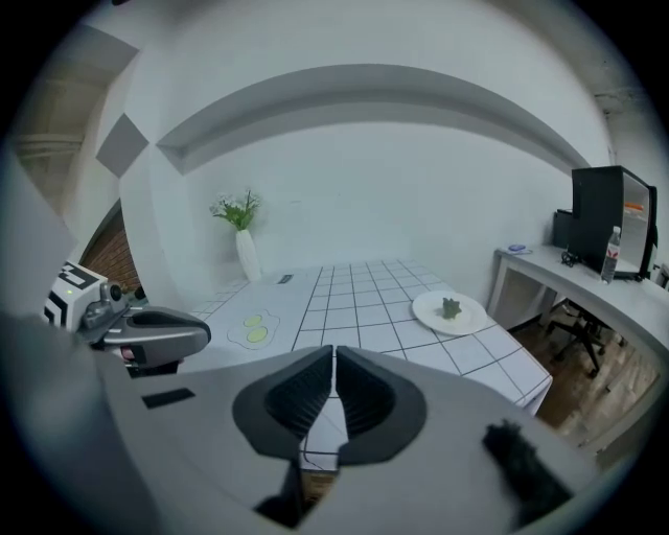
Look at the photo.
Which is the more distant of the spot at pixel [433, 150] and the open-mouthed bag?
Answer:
I can't tell, because I don't see any open-mouthed bag.
